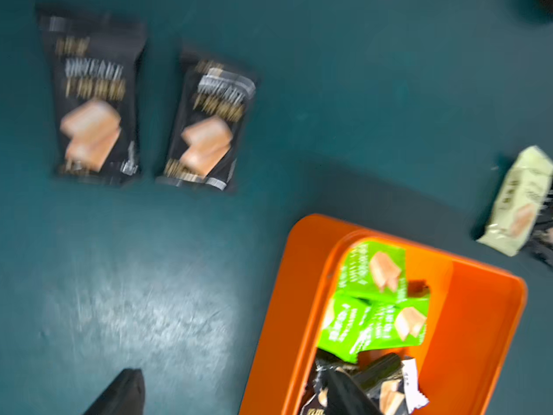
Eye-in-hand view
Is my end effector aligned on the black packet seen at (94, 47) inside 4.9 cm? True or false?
false

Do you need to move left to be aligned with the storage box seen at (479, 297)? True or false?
false

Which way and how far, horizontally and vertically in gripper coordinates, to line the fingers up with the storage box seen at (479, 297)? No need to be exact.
right by 21 cm, down by 8 cm

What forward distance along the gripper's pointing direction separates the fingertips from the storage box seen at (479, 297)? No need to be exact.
14 cm

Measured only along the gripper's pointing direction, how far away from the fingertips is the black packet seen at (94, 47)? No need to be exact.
11 cm

